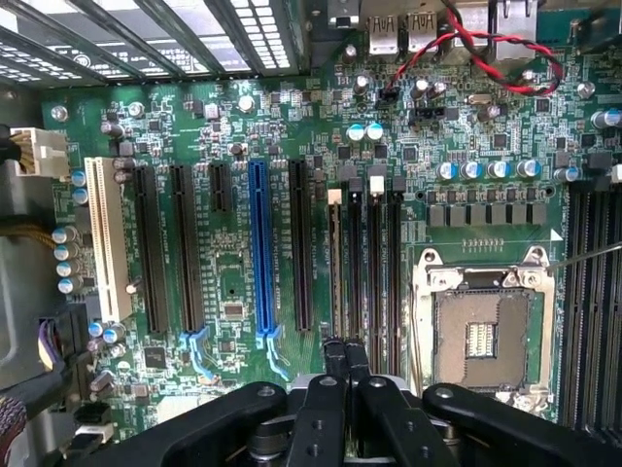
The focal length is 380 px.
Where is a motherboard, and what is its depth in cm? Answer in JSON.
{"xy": [233, 146], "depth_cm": 19.6}
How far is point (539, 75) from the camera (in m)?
0.189
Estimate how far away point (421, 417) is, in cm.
8.7
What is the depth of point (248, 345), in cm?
21.4
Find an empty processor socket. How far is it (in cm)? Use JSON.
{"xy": [481, 335], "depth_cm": 20.6}
